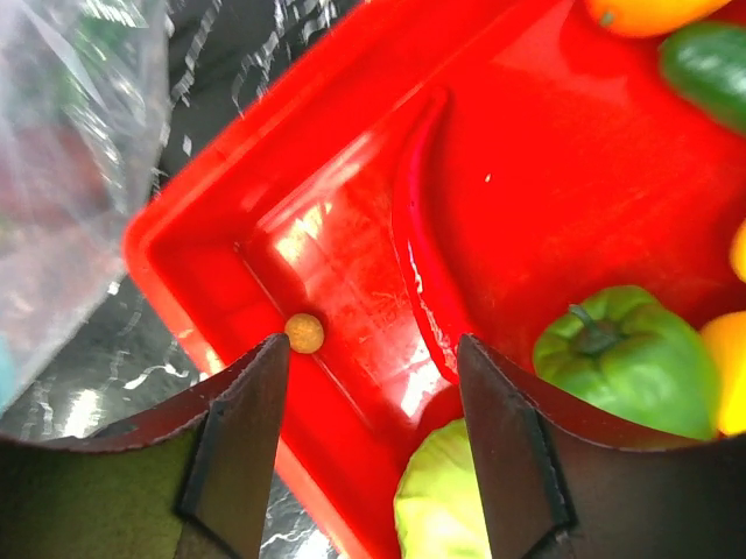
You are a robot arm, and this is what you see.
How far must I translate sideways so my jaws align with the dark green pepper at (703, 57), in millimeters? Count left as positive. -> -145
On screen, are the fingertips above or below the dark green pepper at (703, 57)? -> below
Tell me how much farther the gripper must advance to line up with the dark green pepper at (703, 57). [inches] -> 4.8
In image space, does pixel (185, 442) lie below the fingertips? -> yes
